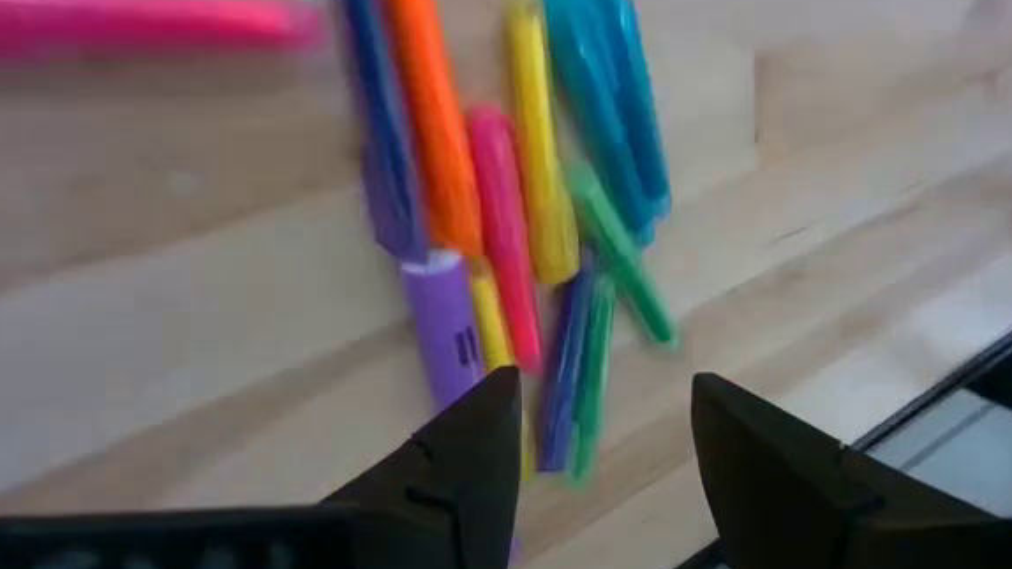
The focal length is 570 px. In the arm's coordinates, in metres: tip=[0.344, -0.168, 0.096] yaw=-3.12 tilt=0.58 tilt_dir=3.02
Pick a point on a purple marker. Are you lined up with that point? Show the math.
Purple marker: at (438, 289)
Where the gripper would land: (463, 276)
Offset right in the picture ≈ -0.008 m
Offset up in the picture ≈ -0.002 m
Picture right, in the arm's axes = (cos(yaw), sin(yaw)) = (cos(-3.12), sin(-3.12)) = (-1.000, -0.022)
Picture up, in the arm's axes = (-sin(yaw), cos(yaw)) = (0.022, -1.000)
Move = offset right × picture right + offset up × picture up = -0.008 × (-1.000, -0.022) + (-0.002) × (0.022, -1.000) = (0.008, 0.002) m
Target = tip + move = (0.344, -0.168) + (0.008, 0.002) = (0.352, -0.166) m
Length of the move = √(0.008² + 0.002²) = 0.008 m
Lined up (within 0.02 m)? 0.008 < 0.02, so yes
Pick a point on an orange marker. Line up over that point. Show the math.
Orange marker: at (422, 51)
Where the gripper would land: (463, 276)
Offset right in the picture ≈ -0.004 m
Offset up in the picture ≈ 0.059 m
Picture right, in the arm's axes = (cos(yaw), sin(yaw)) = (cos(-3.12), sin(-3.12)) = (-1.000, -0.022)
Picture up, in the arm's axes = (-sin(yaw), cos(yaw)) = (0.022, -1.000)
Move = offset right × picture right + offset up × picture up = -0.004 × (-1.000, -0.022) + 0.059 × (0.022, -1.000) = (0.005, -0.059) m
Target = tip + move = (0.344, -0.168) + (0.005, -0.059) = (0.349, -0.227) m
Length of the move = √(0.005² + (-0.059)²) = 0.059 m
Lined up before moving (within 0.02 m)? 0.059 ≥ 0.02, so no
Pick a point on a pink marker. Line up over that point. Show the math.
Pink marker: at (489, 124)
Where the gripper would land: (463, 276)
Offset right in the picture ≈ 0.014 m
Offset up in the picture ≈ 0.041 m
Picture right, in the arm's axes = (cos(yaw), sin(yaw)) = (cos(-3.12), sin(-3.12)) = (-1.000, -0.022)
Picture up, in the arm's axes = (-sin(yaw), cos(yaw)) = (0.022, -1.000)
Move = offset right × picture right + offset up × picture up = 0.014 × (-1.000, -0.022) + 0.041 × (0.022, -1.000) = (-0.013, -0.041) m
Target = tip + move = (0.344, -0.168) + (-0.013, -0.041) = (0.331, -0.209) m
Length of the move = √((-0.013)² + (-0.041)²) = 0.043 m
Lined up before moving (within 0.02 m)? 0.043 ≥ 0.02, so no
